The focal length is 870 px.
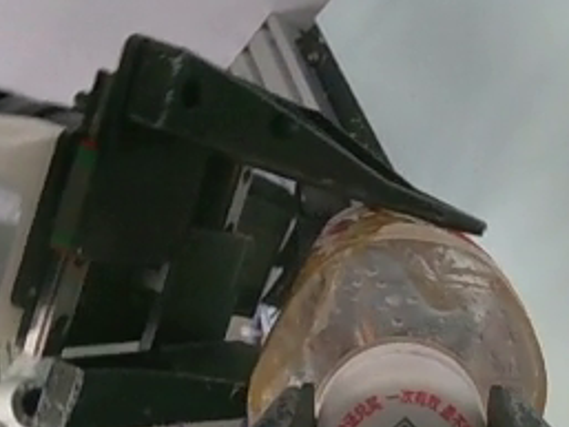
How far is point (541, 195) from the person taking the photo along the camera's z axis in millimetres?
516

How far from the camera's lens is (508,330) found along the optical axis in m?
0.193

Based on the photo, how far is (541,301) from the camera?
1.604 feet

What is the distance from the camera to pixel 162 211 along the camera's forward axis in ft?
0.872

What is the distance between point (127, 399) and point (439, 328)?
0.112 meters

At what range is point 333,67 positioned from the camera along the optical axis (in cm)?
74.0

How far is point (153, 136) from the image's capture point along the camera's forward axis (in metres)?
0.253

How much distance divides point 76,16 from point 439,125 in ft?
1.170

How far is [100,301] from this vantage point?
10.55 inches

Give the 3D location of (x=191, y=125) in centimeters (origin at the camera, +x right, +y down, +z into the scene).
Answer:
(-2.4, -2.3, 24.1)

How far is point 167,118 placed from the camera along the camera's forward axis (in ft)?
0.769

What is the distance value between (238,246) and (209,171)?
0.032 m

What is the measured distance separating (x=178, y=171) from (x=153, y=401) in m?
0.068

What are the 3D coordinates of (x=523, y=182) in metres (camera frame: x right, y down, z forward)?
(0.149, -0.020, 0.531)

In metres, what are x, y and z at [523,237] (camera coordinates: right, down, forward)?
(0.146, 0.015, 0.516)

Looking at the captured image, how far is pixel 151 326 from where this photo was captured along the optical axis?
0.925ft
